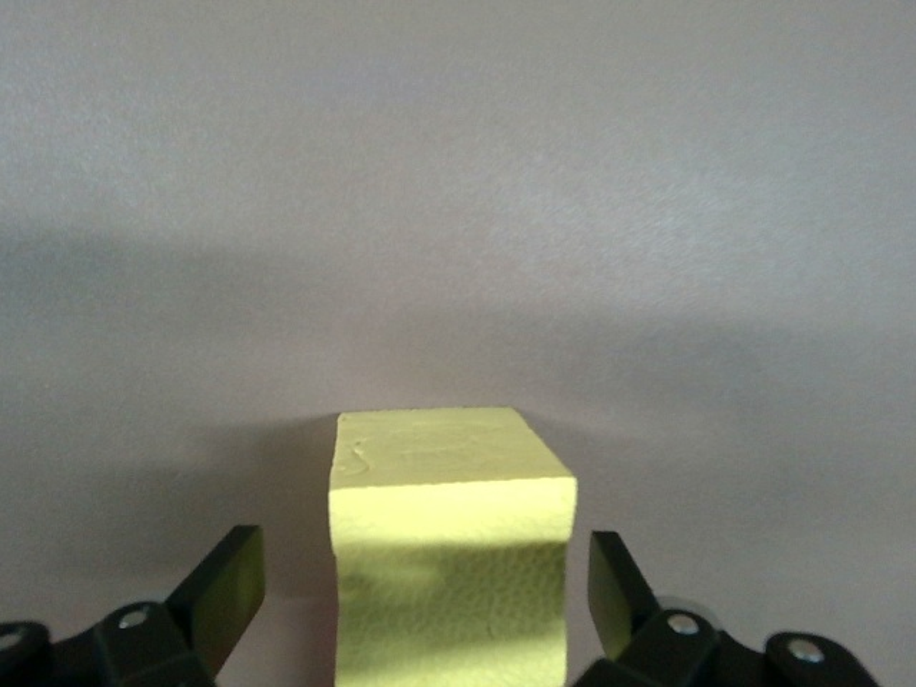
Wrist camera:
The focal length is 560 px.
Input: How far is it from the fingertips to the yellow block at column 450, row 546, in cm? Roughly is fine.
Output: ~4 cm
